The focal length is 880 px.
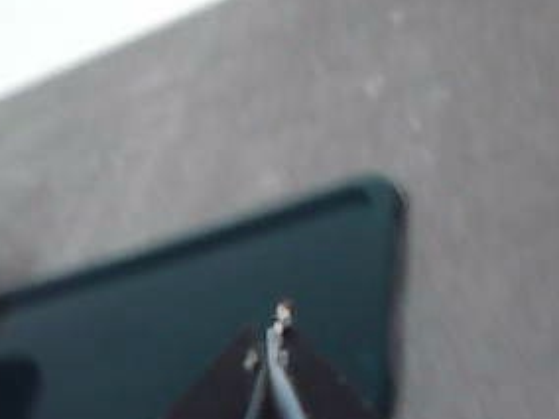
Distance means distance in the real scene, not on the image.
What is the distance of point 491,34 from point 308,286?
201 millimetres

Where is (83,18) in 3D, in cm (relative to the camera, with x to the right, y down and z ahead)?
(-17.5, -17.1, 78.8)

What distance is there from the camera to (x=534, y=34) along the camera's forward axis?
47.3 cm

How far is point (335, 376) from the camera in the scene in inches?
4.42

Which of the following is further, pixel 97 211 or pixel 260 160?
pixel 97 211

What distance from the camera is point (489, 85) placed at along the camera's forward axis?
45.2 cm

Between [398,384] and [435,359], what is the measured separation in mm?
16

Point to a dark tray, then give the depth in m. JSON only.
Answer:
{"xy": [176, 329], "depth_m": 0.404}

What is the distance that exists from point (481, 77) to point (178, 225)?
18.0 cm

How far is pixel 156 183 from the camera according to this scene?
53.9 cm

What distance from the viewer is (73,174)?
0.611m

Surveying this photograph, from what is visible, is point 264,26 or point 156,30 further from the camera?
point 156,30

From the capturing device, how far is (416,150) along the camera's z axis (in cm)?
43.7

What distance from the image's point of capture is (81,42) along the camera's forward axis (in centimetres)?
80.0

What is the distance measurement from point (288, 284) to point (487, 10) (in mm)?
228

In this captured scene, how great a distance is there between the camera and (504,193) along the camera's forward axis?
0.378 m

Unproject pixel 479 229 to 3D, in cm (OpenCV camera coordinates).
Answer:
(8.2, 0.8, 36.7)

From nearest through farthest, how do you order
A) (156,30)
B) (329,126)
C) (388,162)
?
(388,162) < (329,126) < (156,30)
